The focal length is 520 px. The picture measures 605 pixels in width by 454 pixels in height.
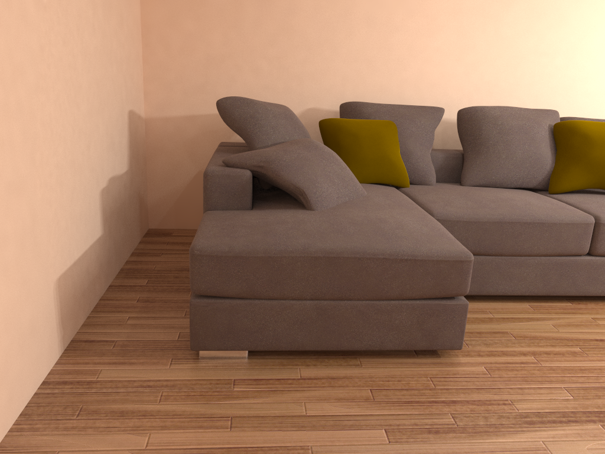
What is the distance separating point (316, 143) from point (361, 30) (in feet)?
4.62

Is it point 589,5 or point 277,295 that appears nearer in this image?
point 277,295

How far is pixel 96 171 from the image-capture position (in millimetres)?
2847

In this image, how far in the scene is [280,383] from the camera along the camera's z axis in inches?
87.5

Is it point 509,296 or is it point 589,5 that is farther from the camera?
point 589,5

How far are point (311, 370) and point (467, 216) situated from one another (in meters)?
1.29

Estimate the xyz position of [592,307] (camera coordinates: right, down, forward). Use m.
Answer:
(1.74, 0.48, 3.15)

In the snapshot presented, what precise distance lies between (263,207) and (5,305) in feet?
4.53

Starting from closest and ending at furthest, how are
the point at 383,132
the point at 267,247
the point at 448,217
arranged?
1. the point at 267,247
2. the point at 448,217
3. the point at 383,132

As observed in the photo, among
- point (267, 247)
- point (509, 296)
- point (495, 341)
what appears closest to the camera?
point (267, 247)

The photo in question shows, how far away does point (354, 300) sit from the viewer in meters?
2.35

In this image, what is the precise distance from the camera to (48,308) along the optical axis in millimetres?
2205

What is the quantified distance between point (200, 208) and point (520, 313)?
2.54 meters

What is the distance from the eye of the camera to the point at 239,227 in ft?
8.04

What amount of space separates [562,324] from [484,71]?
2200mm

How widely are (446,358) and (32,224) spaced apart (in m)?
1.90

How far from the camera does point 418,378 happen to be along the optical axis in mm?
2312

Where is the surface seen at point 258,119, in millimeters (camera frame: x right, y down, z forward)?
(-276, -676, 3283)

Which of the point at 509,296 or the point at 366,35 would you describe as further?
the point at 366,35

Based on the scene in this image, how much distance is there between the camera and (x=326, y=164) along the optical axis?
116 inches

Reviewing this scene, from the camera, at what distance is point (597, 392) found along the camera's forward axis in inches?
89.0

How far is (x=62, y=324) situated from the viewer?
2380 millimetres

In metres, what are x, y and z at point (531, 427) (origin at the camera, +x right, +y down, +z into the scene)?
(0.88, 0.77, 2.01)
